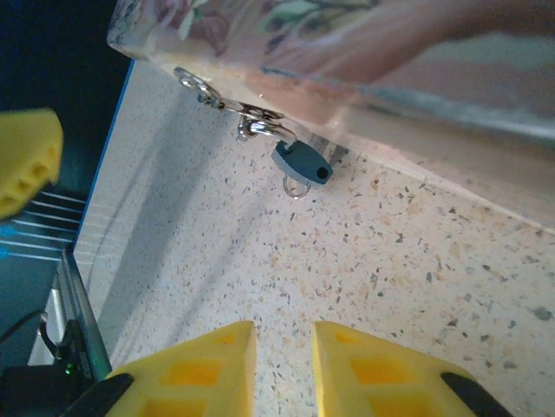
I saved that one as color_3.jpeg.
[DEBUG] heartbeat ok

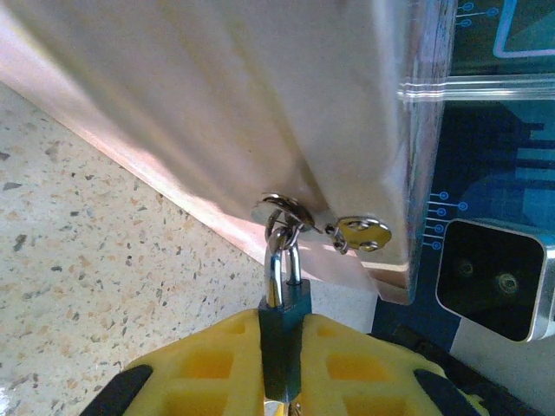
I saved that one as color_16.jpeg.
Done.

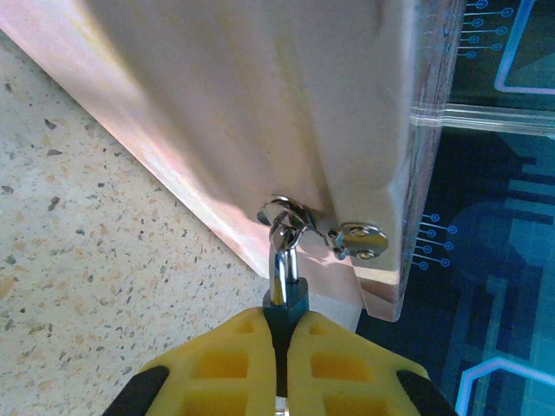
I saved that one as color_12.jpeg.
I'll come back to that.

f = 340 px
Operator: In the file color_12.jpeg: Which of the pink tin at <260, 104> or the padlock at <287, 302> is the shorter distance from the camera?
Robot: Closer: the pink tin
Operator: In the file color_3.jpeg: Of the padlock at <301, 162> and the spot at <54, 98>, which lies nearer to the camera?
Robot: The padlock at <301, 162>, I think.
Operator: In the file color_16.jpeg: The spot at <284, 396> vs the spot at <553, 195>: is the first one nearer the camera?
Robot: Yes.
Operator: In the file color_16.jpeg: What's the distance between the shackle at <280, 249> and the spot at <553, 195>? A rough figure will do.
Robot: Roughly 774 mm in a straight line.
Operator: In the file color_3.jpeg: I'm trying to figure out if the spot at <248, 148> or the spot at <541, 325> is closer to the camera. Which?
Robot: Should be the spot at <541, 325>.
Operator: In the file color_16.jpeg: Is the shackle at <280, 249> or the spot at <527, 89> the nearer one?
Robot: the shackle at <280, 249>
